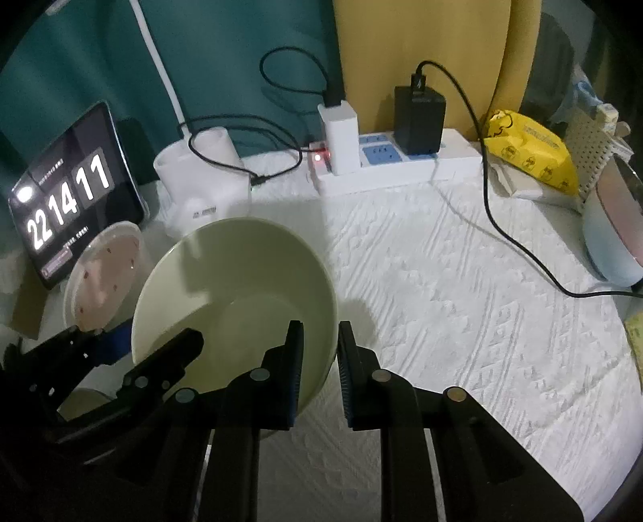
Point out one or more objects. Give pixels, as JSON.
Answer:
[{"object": "yellow pack", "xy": [527, 149]}]

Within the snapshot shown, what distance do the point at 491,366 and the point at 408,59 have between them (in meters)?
0.277

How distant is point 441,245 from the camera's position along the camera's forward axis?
0.629 feet

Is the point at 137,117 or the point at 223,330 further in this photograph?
the point at 137,117

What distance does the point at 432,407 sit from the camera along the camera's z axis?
6.5cm

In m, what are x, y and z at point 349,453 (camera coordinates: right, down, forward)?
(0.020, 0.119, 0.120)

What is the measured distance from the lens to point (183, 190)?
0.228m

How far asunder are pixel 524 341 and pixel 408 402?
0.151 metres

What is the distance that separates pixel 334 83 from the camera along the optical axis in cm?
22.1

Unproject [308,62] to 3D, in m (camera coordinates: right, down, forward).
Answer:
(-0.011, -0.214, 0.201)

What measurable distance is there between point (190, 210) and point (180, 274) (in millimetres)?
129

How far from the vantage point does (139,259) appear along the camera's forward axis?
154 millimetres

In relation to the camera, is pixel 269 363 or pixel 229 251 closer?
pixel 269 363

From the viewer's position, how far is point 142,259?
0.157m

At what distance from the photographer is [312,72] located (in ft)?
0.691

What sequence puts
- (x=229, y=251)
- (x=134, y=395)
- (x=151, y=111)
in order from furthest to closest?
(x=151, y=111), (x=229, y=251), (x=134, y=395)

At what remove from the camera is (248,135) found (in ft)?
0.857

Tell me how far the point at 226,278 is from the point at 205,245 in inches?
1.13
